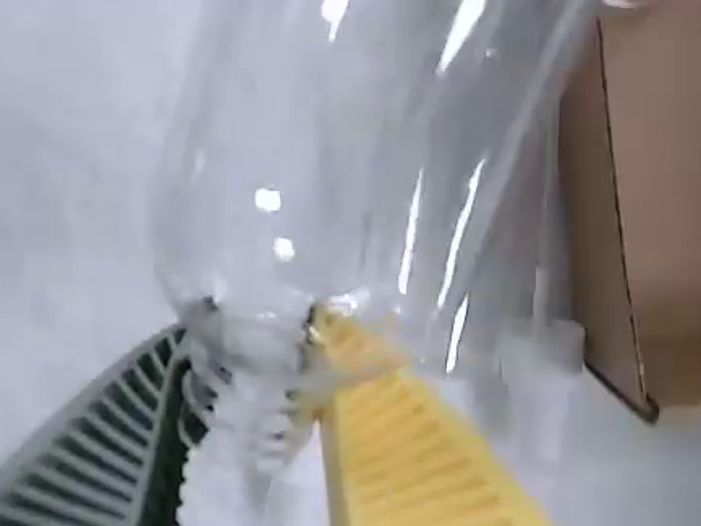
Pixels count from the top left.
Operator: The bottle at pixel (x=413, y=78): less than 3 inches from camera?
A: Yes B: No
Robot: B
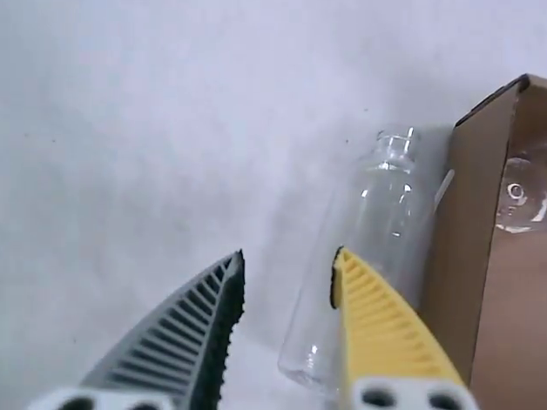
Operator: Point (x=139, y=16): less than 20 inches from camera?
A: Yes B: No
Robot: A
